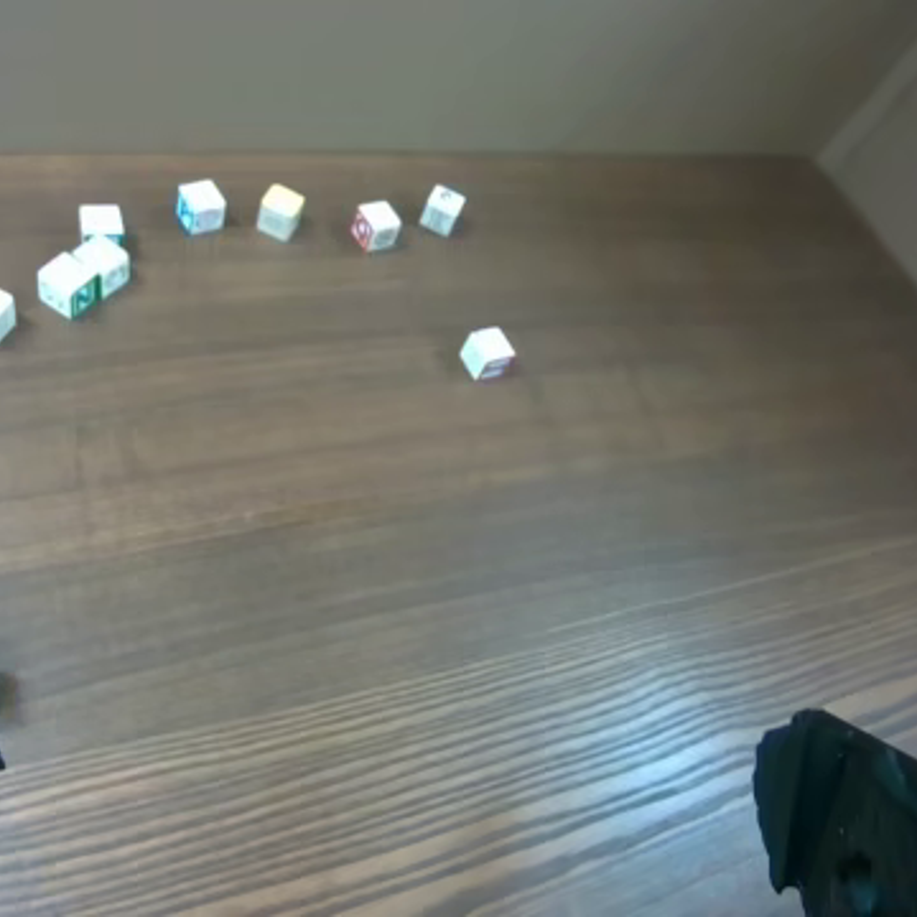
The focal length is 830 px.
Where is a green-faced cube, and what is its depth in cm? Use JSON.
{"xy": [67, 284], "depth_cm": 59.8}
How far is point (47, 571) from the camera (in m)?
0.52
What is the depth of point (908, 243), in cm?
96.2
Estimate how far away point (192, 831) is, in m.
0.46
